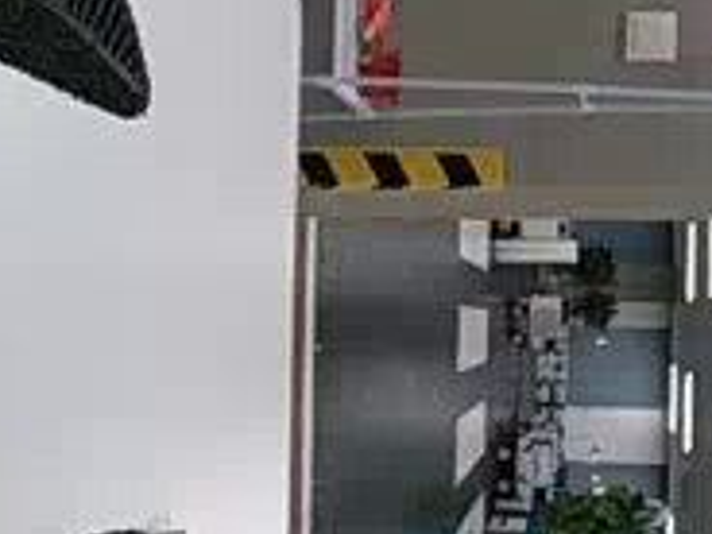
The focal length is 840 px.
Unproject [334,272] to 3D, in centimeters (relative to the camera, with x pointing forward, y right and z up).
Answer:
(361.8, -7.7, -2.8)

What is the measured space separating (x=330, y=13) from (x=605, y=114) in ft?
2.522

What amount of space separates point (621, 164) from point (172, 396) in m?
1.788

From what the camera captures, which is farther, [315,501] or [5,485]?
[315,501]

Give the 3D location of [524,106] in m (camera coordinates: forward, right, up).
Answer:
(2.014, 0.410, 0.387)

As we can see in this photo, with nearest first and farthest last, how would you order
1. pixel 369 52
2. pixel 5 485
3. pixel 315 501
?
pixel 5 485, pixel 369 52, pixel 315 501

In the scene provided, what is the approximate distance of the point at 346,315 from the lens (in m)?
3.777

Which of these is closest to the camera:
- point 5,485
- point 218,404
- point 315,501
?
point 5,485

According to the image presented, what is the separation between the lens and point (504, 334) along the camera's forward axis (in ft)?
33.087

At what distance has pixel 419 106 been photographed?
7.013ft

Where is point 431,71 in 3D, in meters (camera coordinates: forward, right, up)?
(2.187, 0.201, 0.501)

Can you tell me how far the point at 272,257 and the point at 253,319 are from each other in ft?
0.160

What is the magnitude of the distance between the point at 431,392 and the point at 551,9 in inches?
153.20

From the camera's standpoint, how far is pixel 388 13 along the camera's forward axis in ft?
6.688

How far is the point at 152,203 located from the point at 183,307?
0.061m

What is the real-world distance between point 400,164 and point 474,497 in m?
5.971

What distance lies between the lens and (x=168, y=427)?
44.8 centimetres

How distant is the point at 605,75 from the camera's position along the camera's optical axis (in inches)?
81.25

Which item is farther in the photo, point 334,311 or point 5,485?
point 334,311

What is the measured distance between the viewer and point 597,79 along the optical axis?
2.069m

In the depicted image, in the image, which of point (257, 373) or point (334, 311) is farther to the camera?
point (334, 311)

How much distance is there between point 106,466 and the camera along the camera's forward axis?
0.395m

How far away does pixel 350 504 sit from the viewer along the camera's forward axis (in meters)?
3.810
